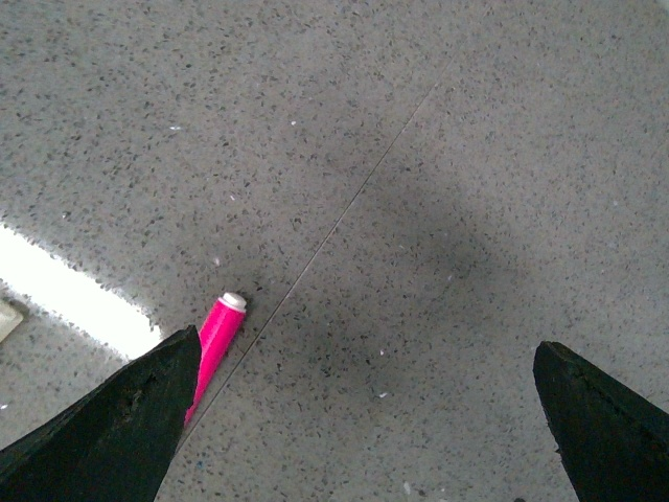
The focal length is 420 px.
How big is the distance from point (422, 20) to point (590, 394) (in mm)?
242

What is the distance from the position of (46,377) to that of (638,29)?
0.44 m

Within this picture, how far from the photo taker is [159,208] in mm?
207

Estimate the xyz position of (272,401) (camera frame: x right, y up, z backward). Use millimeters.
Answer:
(-34, -78, -223)

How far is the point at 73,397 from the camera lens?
195 mm

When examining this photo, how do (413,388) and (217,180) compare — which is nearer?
(217,180)

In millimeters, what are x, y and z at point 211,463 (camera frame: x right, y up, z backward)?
(-64, -107, -213)

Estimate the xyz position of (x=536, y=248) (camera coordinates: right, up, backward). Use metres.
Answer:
(0.135, 0.005, -0.276)

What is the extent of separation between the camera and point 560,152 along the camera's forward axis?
28.4 cm

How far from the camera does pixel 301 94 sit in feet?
0.75

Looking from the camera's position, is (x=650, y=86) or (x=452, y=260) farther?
(x=650, y=86)

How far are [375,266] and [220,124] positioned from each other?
4.50 inches

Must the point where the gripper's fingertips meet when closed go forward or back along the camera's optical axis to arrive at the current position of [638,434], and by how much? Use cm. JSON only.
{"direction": "back", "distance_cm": 3.0}

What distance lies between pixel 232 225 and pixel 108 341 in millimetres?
82

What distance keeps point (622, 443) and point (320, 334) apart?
6.64 inches

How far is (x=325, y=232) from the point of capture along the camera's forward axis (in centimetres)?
23.3

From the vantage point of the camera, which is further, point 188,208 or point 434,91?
point 434,91

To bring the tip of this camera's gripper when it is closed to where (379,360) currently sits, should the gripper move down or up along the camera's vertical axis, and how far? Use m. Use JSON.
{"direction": "down", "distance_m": 0.038}

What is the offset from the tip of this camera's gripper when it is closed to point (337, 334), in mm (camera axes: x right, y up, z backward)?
(-7, -21, -133)

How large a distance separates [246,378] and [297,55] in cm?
17.7

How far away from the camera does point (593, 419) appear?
8.0cm

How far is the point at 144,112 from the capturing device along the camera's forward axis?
0.20 metres

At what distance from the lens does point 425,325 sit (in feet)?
0.82

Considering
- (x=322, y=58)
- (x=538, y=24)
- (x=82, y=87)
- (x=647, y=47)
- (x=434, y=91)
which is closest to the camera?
(x=82, y=87)

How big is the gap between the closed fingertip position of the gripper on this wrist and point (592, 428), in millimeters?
48

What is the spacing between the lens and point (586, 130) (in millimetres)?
291

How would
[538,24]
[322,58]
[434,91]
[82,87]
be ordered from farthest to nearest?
[538,24] > [434,91] > [322,58] > [82,87]
